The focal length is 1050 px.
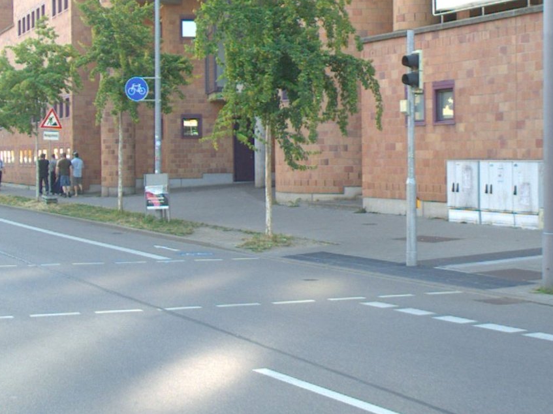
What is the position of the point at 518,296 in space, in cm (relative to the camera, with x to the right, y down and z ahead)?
(304, 108, 1319)

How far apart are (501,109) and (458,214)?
8.48 feet

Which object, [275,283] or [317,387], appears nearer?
[317,387]

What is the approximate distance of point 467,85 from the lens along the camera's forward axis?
965 inches

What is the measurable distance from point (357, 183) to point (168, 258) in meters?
11.9

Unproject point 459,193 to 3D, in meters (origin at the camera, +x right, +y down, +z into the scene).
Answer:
(4.23, -0.31, 24.29)

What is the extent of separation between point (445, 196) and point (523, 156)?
2.94 meters

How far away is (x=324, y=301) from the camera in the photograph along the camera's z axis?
13173 mm

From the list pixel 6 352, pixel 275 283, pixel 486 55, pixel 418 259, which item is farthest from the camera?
pixel 486 55

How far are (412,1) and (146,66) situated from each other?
7308 mm

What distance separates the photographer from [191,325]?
36.6ft

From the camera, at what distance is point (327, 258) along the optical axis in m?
19.2

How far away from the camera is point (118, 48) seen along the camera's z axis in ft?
94.5

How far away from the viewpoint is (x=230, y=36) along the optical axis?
19975 millimetres

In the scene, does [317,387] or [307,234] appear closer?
[317,387]

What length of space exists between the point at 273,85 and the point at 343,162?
37.6 feet

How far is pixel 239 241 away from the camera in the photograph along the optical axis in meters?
24.4

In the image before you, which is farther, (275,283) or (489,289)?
(275,283)

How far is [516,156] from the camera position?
2315cm

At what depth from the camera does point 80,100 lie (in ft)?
128

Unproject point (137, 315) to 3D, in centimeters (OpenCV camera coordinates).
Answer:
(-155, 115, 1190)

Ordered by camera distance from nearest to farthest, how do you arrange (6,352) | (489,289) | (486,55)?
(6,352)
(489,289)
(486,55)

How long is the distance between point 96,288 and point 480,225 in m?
11.3
